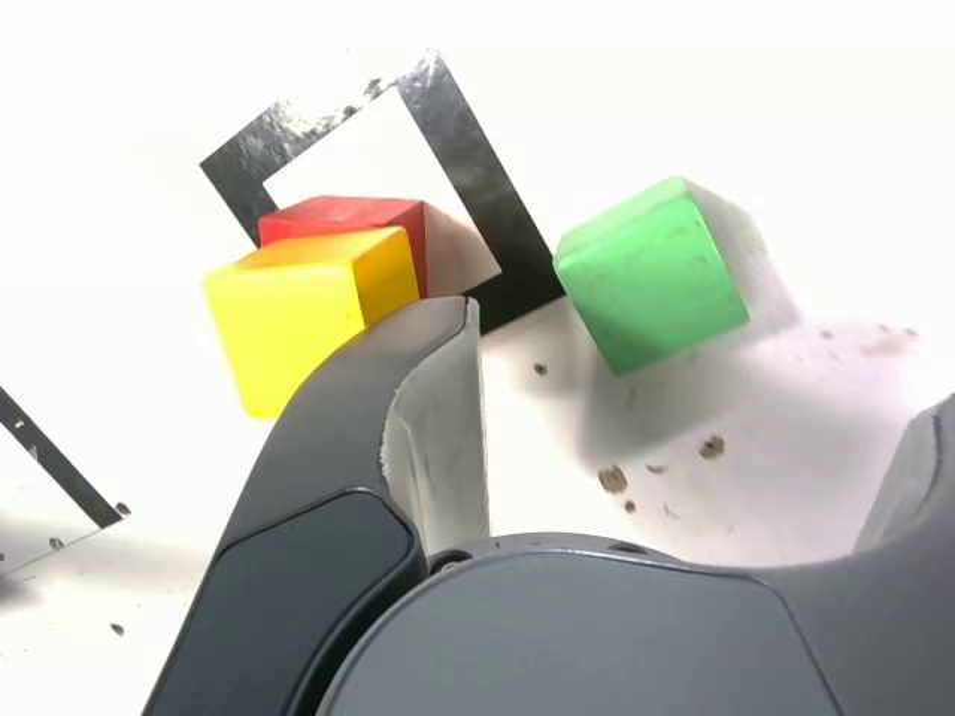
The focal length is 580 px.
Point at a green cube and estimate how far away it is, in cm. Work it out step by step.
Pixel: (645, 276)
Endpoints: (579, 314), (715, 246)
Apparent span = √((715 - 579)² + (314 - 246)²) = 152 px
Actual span ≈ 3.9 cm
Distance = focal length × actual span / apparent span = 580 × 3.9 / 152 = 14.9 cm
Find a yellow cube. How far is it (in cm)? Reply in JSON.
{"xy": [290, 302], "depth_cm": 13.5}
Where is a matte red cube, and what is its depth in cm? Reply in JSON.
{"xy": [323, 215], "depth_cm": 17.5}
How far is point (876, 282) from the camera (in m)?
0.180
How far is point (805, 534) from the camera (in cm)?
22.3
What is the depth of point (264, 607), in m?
0.063
